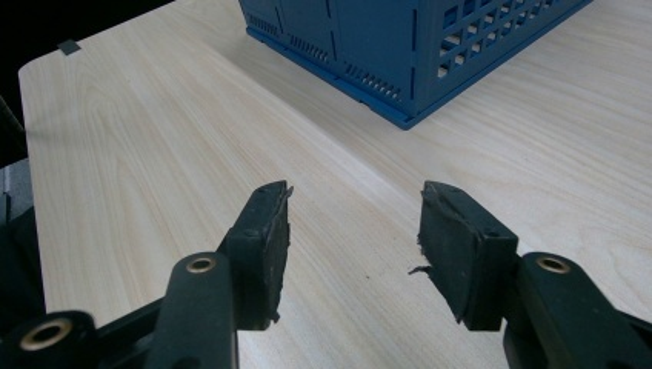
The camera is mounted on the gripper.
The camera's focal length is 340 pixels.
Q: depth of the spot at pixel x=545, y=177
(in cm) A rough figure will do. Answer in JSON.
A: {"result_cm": 20}
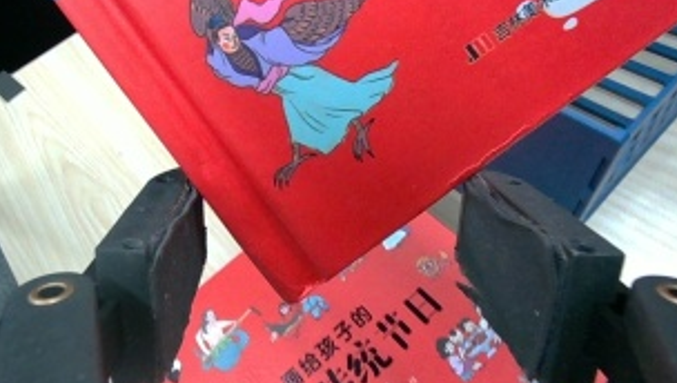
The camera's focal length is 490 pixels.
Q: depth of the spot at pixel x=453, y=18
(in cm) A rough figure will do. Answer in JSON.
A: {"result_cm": 9}
